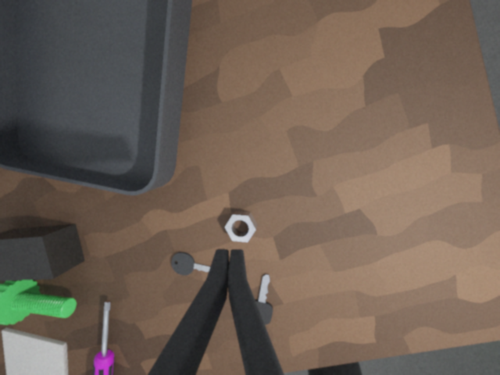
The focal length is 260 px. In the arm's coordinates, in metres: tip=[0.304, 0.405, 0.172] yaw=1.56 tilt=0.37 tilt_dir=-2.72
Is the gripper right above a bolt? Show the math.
Bolt: at (27, 301)
Going straight down, the gripper lands at: (262, 200)
Gap right in the image ≈ -0.253 m
Gap up in the image ≈ -0.119 m
Image right, in the arm's axes = (cos(yaw), sin(yaw)) = (cos(1.56), sin(1.56)) = (0.011, 1.000)
Image up, in the arm's axes = (-sin(yaw), cos(yaw)) = (-1.000, 0.011)
Move = gap right · image right + gap up · image up = -0.253 · (0.011, 1.000) + (-0.119) · (-1.000, 0.011) = (0.116, -0.254) m
Goal = tip + move = (0.304, 0.405) + (0.116, -0.254) = (0.420, 0.151) m
Distance to move = √(0.116² + (-0.254)²) = 0.279 m
Lined up (within 0.02 m)? 0.279 ≥ 0.02, so no
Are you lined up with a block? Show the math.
Block: at (39, 252)
Going straight down, the gripper lands at: (262, 200)
Gap right in the image ≈ -0.215 m
Gap up in the image ≈ -0.053 m
Image right, in the arm's axes = (cos(yaw), sin(yaw)) = (cos(1.56), sin(1.56)) = (0.011, 1.000)
Image up, in the arm's axes = (-sin(yaw), cos(yaw)) = (-1.000, 0.011)
Move = gap right · image right + gap up · image up = -0.215 · (0.011, 1.000) + (-0.053) · (-1.000, 0.011) = (0.051, -0.216) m
Goal = tip + move = (0.304, 0.405) + (0.051, -0.216) = (0.355, 0.189) m
Distance to move = √(0.051² + (-0.216)²) = 0.222 m
Lined up (within 0.02 m)? 0.222 ≥ 0.02, so no
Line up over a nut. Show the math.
Nut: at (236, 232)
Going straight down, the gripper lands at: (262, 200)
Gap right in the image ≈ -0.025 m
Gap up in the image ≈ -0.031 m
Image right, in the arm's axes = (cos(yaw), sin(yaw)) = (cos(1.56), sin(1.56)) = (0.011, 1.000)
Image up, in the arm's axes = (-sin(yaw), cos(yaw)) = (-1.000, 0.011)
Move = gap right · image right + gap up · image up = -0.025 · (0.011, 1.000) + (-0.031) · (-1.000, 0.011) = (0.031, -0.025) m
Goal = tip + move = (0.304, 0.405) + (0.031, -0.025) = (0.335, 0.380) m
Distance to move = √(0.031² + (-0.025)²) = 0.040 m
Lined up to begin with (within 0.02 m)? 0.040 ≥ 0.02, so no
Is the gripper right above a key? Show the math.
Key: at (186, 264)
Going straight down, the gripper lands at: (262, 200)
Gap right in the image ≈ -0.079 m
Gap up in the image ≈ -0.072 m
Image right, in the arm's axes = (cos(yaw), sin(yaw)) = (cos(1.56), sin(1.56)) = (0.011, 1.000)
Image up, in the arm's axes = (-sin(yaw), cos(yaw)) = (-1.000, 0.011)
Move = gap right · image right + gap up · image up = -0.079 · (0.011, 1.000) + (-0.072) · (-1.000, 0.011) = (0.071, -0.080) m
Goal = tip + move = (0.304, 0.405) + (0.071, -0.080) = (0.375, 0.325) m
Distance to move = √(0.071² + (-0.080)²) = 0.107 m
Lined up (within 0.02 m)? 0.107 ≥ 0.02, so no
